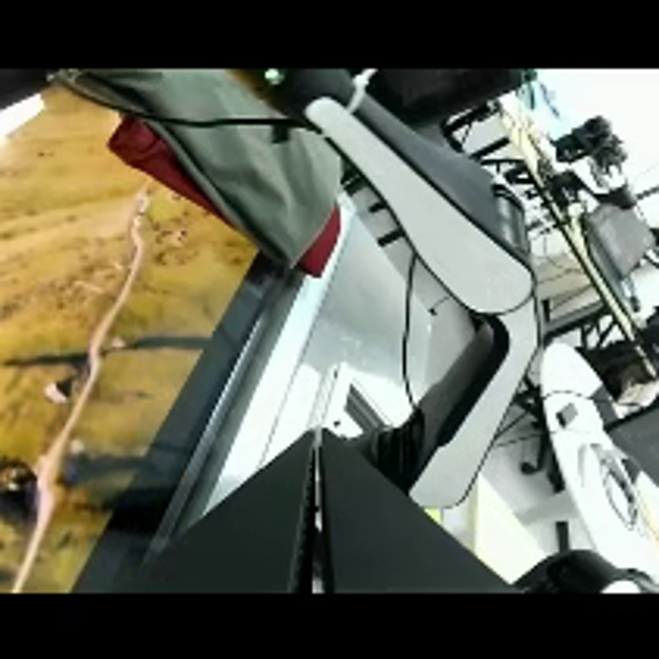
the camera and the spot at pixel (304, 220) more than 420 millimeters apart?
yes
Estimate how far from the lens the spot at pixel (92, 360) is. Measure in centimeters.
61 centimeters
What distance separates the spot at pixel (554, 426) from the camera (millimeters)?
1600 millimeters
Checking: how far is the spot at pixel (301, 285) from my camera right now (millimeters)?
959 millimeters
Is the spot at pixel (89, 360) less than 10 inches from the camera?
no
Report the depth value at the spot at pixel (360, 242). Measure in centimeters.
118 centimeters
